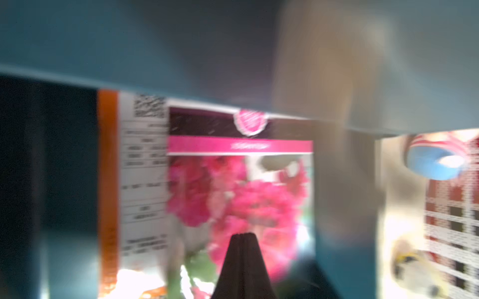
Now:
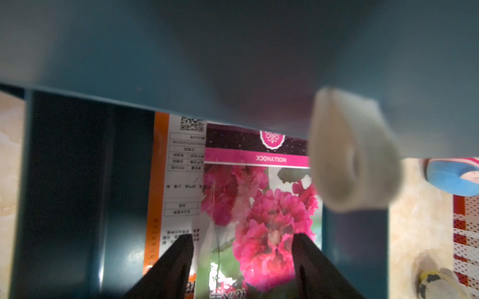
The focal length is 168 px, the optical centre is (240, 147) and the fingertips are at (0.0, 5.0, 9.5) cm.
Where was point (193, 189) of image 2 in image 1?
[158, 187]
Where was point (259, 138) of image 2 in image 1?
[234, 123]
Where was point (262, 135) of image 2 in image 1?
[238, 119]
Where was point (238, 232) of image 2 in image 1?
[214, 231]
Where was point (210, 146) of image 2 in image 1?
[175, 134]
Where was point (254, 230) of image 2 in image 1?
[232, 227]
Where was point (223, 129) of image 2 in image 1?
[190, 114]
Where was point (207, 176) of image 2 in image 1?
[173, 171]
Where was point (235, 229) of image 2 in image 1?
[210, 228]
